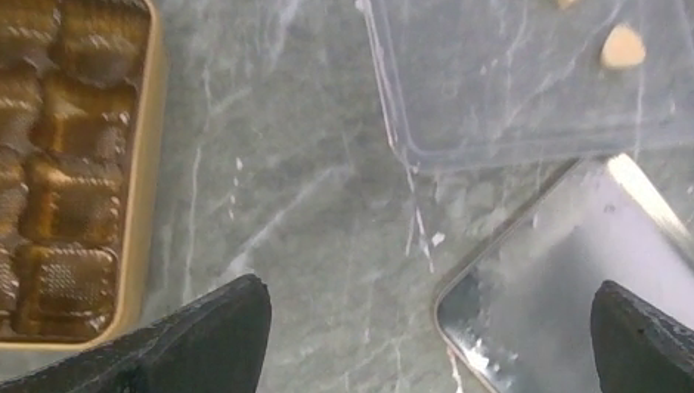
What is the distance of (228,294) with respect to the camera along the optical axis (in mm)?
133

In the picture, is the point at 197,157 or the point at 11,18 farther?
the point at 197,157

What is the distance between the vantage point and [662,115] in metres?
0.45

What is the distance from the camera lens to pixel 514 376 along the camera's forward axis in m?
0.39

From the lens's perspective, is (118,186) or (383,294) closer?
(118,186)

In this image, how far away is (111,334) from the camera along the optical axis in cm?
31.2

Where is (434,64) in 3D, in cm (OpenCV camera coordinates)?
(6.0, -8.8, 42.6)

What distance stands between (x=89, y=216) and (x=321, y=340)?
14.0cm

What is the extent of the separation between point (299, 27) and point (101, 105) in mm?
128

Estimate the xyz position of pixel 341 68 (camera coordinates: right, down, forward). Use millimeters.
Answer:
(-2, -81, 414)

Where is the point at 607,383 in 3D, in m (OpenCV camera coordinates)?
(0.053, 0.038, 0.122)

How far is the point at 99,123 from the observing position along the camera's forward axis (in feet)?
1.18

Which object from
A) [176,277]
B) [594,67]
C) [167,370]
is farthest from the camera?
[594,67]

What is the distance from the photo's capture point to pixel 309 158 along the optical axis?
15.72 inches

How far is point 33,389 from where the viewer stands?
0.09 metres

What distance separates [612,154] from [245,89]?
253 mm

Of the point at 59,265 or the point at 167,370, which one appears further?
the point at 59,265

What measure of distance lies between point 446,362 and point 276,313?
10.7cm

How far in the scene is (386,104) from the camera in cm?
41.3

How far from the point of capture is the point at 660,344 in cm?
9.3

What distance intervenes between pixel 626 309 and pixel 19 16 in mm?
335

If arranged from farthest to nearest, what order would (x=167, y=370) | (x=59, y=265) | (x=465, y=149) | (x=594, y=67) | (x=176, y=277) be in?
(x=594, y=67), (x=465, y=149), (x=176, y=277), (x=59, y=265), (x=167, y=370)

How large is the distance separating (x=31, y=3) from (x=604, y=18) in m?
0.37
